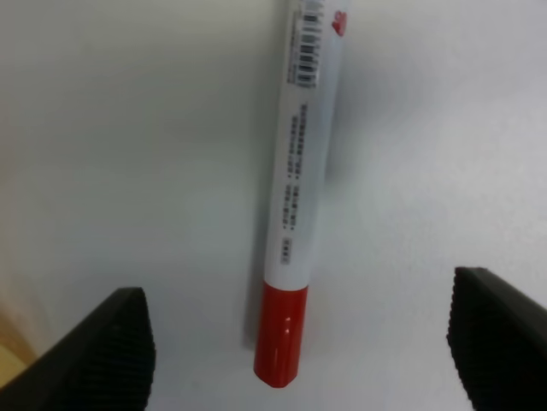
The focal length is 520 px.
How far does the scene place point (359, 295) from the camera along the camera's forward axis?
18.0 cm

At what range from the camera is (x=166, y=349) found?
0.189 metres

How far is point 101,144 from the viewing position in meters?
0.164

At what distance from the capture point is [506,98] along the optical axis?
0.514 feet

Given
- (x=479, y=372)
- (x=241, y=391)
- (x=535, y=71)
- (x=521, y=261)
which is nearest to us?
(x=479, y=372)

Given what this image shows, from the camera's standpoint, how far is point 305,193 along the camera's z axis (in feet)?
0.501

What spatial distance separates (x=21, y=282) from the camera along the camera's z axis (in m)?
0.181

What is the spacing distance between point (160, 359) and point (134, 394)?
0.088m

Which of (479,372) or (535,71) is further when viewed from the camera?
(535,71)

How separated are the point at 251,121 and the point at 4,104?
0.248 feet

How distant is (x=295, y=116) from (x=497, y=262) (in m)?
0.086

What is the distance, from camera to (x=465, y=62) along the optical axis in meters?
0.154

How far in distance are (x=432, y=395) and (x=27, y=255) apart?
0.497 ft

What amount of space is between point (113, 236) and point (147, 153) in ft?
0.104

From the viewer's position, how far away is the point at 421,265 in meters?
0.175

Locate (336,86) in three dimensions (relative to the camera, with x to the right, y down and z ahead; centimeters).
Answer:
(1.7, -3.3, 14.5)

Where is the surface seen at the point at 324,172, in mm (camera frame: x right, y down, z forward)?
(15, -10, 154)

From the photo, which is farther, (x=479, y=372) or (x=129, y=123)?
(x=129, y=123)

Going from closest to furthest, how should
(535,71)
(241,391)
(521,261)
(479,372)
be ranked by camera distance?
(479,372) → (535,71) → (521,261) → (241,391)

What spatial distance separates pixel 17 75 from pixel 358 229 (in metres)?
0.116

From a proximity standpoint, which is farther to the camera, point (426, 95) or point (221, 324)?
point (221, 324)

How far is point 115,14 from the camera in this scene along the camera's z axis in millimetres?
151

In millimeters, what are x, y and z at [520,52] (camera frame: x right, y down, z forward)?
(71, -44, 152)
